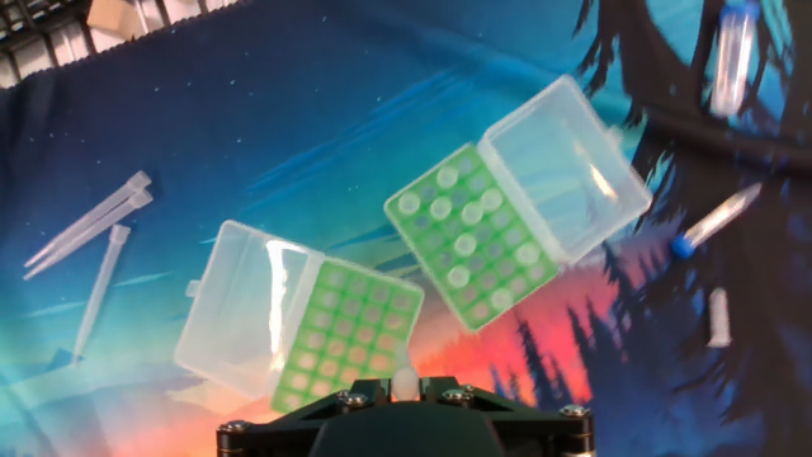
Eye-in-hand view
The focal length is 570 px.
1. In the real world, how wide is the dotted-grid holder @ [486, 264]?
85 mm
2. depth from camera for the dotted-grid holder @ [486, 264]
451 mm
